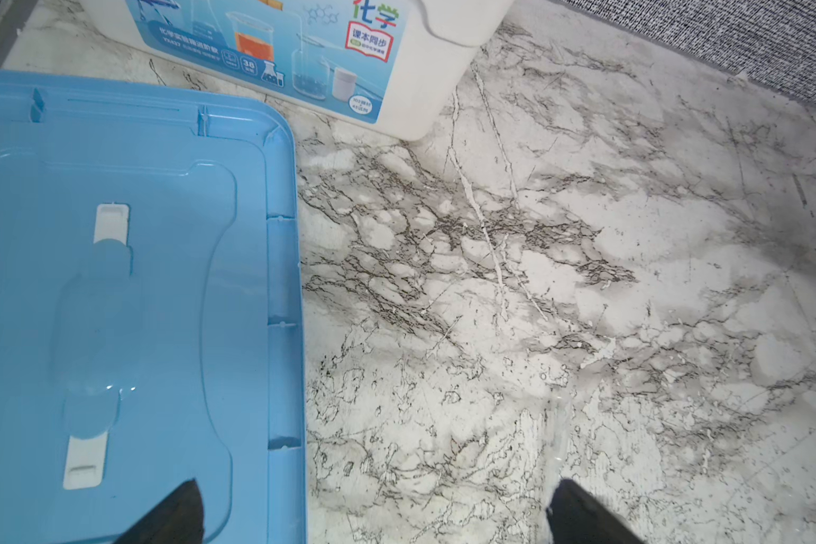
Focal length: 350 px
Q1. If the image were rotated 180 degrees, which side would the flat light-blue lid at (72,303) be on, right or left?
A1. Right

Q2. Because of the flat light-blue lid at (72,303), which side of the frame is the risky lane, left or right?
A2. Left

